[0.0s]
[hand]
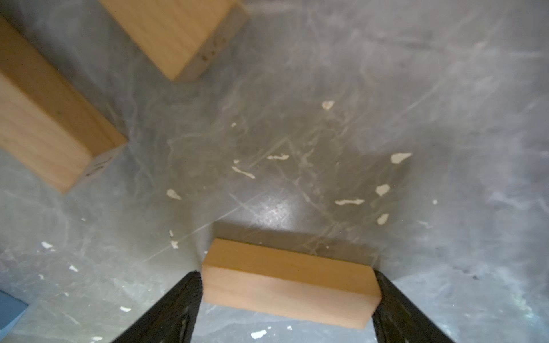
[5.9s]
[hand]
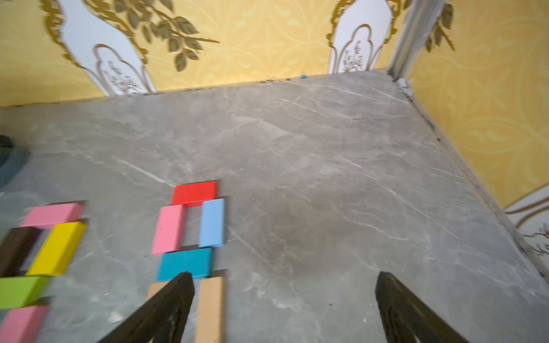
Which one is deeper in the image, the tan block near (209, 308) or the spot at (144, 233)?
The spot at (144, 233).
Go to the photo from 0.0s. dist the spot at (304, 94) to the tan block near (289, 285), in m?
About 0.067 m.
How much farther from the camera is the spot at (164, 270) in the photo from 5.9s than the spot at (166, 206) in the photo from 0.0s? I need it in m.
0.154 m.
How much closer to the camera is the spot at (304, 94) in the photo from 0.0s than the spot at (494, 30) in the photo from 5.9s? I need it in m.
0.253 m.
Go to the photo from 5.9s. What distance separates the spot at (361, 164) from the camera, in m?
About 0.329 m.
